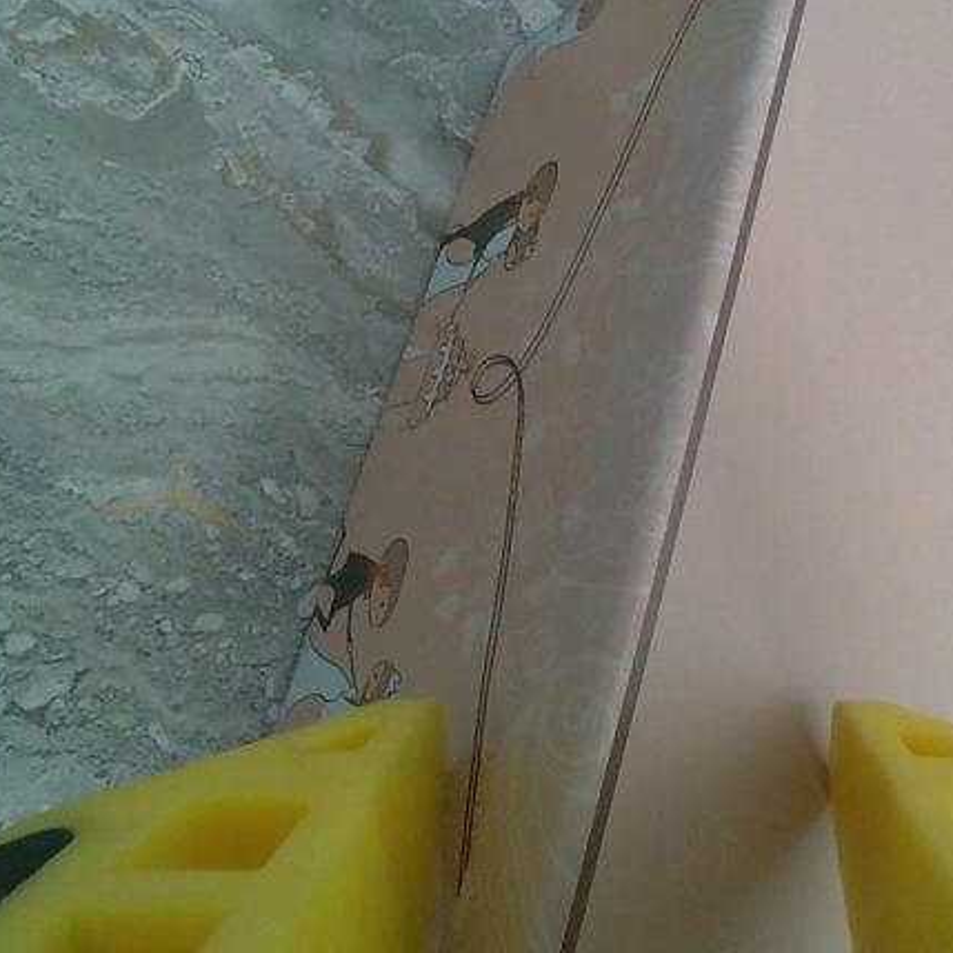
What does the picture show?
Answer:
It shows a pinkish-beige object decorated with cartoon figures and swirls, next to a stone-patterned surface, with your yellow gripper fingers at the bottom.
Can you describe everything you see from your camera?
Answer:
A pinkish-beige object with a long straight edge runs diagonally through the view, its side printed with cartoon-like figures, a looping dark line and pale swirls. To the left is a grey-green, stone-like surface with rough texture and some orange-brown marks. Two yellow gripper fingers with cut-out openings reach in from the bottom.
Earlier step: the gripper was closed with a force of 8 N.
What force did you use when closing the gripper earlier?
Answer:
8 N
What distance lies between the point near [880, 332] and the tips of the gripper? (in centimetres) Answer in JSON.
Answer:
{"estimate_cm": 5.5}
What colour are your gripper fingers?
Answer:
Yellow
